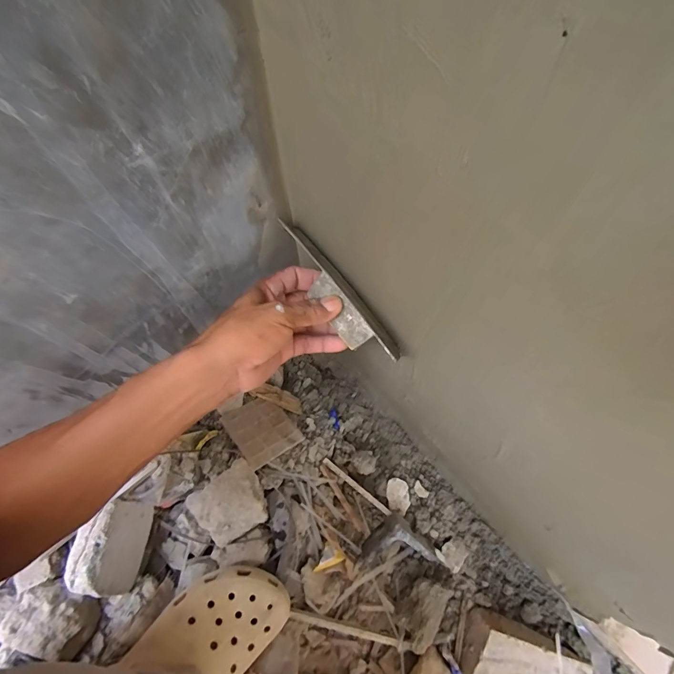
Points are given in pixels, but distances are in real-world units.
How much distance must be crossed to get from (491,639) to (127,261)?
565 mm

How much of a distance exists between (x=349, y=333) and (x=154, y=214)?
18.3cm

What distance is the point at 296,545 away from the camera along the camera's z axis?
20.06 inches

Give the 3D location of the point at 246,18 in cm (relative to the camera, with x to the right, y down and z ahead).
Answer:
(-5.2, -18.2, 21.9)

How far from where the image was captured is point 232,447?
0.555 metres

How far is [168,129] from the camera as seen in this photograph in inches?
9.17

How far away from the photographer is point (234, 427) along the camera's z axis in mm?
559

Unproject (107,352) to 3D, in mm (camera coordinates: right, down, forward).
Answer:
(-205, 14, 344)

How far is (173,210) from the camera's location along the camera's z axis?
279mm

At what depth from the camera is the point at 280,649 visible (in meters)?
0.475

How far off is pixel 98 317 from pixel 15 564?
0.619 ft

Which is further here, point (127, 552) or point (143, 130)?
point (127, 552)

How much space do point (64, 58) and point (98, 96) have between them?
2.1cm

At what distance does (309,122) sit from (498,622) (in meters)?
0.604

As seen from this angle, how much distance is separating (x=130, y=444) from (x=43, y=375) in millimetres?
98

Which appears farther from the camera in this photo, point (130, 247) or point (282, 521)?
point (282, 521)

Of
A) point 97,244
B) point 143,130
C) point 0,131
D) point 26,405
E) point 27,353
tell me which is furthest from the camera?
point 26,405

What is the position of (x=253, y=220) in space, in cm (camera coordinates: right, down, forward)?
(-7.6, -10.6, 34.9)

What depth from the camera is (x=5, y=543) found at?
0.265 metres

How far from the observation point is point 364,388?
641 mm

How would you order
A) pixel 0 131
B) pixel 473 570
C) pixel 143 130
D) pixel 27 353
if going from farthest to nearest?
pixel 473 570
pixel 27 353
pixel 143 130
pixel 0 131

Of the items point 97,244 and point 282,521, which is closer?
point 97,244

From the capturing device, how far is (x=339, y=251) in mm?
384
